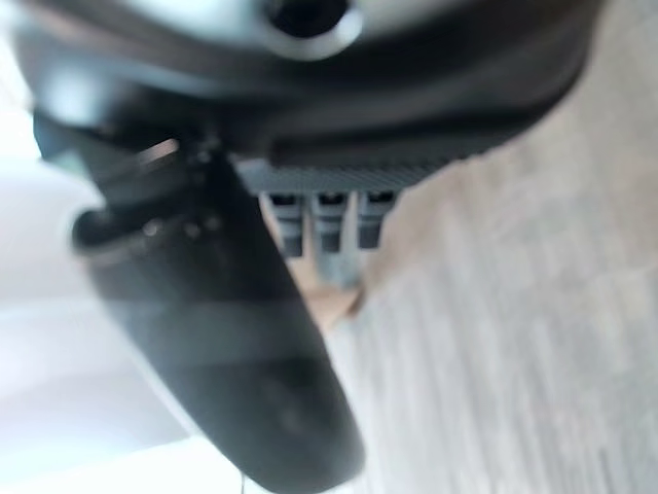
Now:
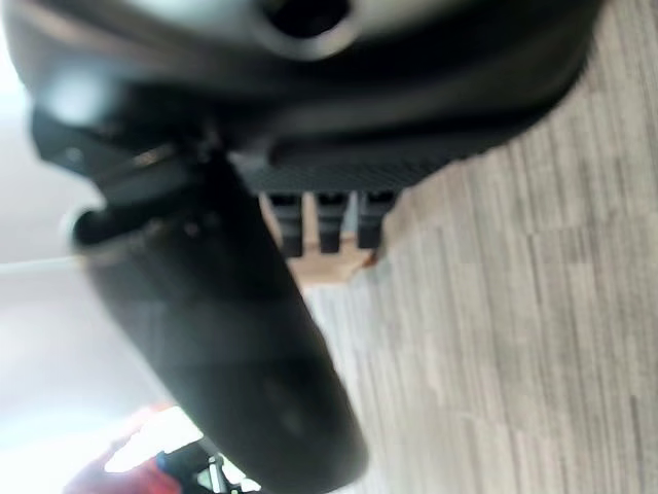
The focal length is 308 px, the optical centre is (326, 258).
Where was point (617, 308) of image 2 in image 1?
[577, 359]
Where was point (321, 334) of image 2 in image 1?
on the gripper
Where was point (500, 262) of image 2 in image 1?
[470, 312]
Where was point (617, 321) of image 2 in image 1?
[579, 372]
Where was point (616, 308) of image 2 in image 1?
[577, 359]
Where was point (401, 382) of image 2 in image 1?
[385, 434]
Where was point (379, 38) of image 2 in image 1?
on the gripper
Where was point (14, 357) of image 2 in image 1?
out of view
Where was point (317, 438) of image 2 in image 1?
on the gripper
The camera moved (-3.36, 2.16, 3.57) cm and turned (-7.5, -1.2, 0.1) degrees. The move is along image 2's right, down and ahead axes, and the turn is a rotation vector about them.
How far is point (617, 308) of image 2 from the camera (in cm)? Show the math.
In image 1: (577, 359)
Lens distortion: small
Corrected for the turn = (577, 359) rotated by (7.5, 1.2, -0.1) degrees = (579, 317)
Parallax in x = 579 − 617 = -38 px
Pixels from centre = 579 − 326 = 253 px
Depth = (focal length × move right − pixels from centre × move ahead) / parallax = (308 × (-3.36) − 253 × 3.57) / (-38) = (-1034.88 − 903.21) / (-38) = -1938.09 / (-38) = 51.0 cm
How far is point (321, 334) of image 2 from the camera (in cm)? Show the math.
In image 1: it moves with the camera, so can't triangulate
Depth by eye ≈ 9.1 cm
